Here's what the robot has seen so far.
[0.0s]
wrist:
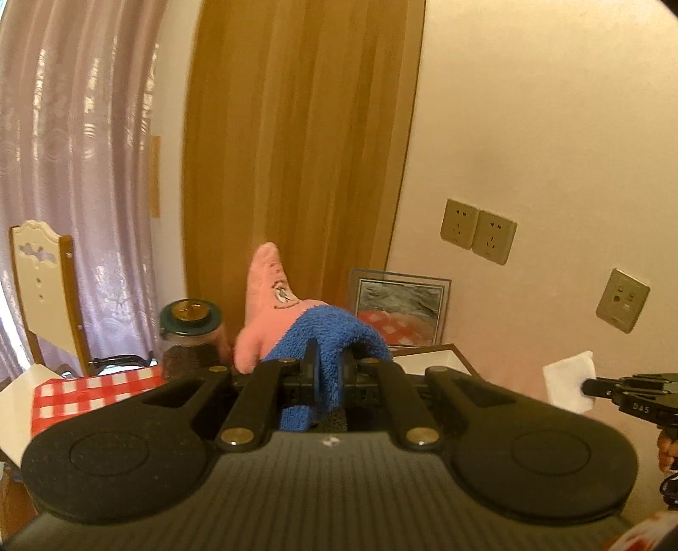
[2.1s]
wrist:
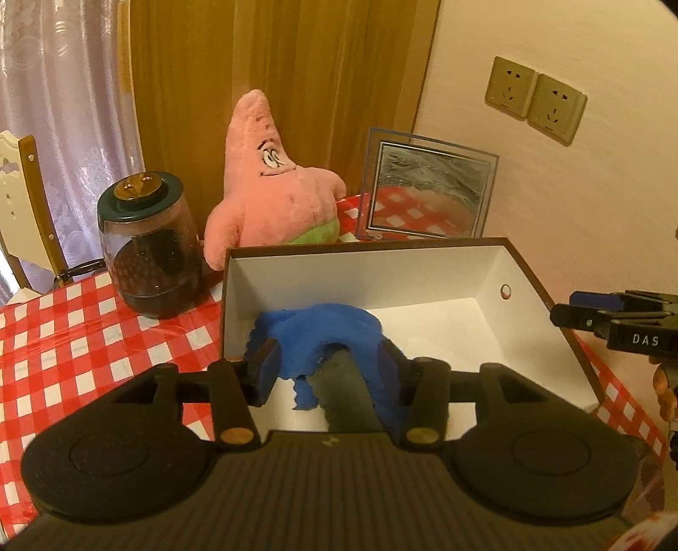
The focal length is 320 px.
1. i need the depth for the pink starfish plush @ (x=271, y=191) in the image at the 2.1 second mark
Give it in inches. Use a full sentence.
The pink starfish plush @ (x=271, y=191) in the image at the 2.1 second mark appears at a camera distance of 14 in.
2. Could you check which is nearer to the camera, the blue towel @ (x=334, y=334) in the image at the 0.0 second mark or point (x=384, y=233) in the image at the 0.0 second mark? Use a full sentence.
The blue towel @ (x=334, y=334) in the image at the 0.0 second mark and point (x=384, y=233) in the image at the 0.0 second mark differ in depth, and the closer of them is the blue towel @ (x=334, y=334) in the image at the 0.0 second mark.
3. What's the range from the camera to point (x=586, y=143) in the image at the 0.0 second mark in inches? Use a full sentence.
In camera coordinates, point (x=586, y=143) in the image at the 0.0 second mark has a depth of 15 in.
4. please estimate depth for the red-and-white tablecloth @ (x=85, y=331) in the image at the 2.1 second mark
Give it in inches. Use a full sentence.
The z-distance from the camera to the red-and-white tablecloth @ (x=85, y=331) in the image at the 2.1 second mark is 13 in.
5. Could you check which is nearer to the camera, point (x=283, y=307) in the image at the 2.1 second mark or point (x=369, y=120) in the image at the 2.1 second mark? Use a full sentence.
Of point (x=283, y=307) in the image at the 2.1 second mark and point (x=369, y=120) in the image at the 2.1 second mark, the one in front from the camera's view is point (x=283, y=307) in the image at the 2.1 second mark.
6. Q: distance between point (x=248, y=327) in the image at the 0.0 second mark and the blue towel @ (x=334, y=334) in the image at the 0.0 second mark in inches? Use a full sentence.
From point (x=248, y=327) in the image at the 0.0 second mark to the blue towel @ (x=334, y=334) in the image at the 0.0 second mark it is 16 in.
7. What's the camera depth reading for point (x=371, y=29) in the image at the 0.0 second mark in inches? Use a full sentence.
From where the picture was taken, point (x=371, y=29) in the image at the 0.0 second mark is about 20 in away.
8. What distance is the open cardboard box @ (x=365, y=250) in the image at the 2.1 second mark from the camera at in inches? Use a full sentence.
From where the picture was taken, the open cardboard box @ (x=365, y=250) in the image at the 2.1 second mark is about 13 in away.
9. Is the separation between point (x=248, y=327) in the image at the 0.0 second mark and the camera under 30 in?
Yep
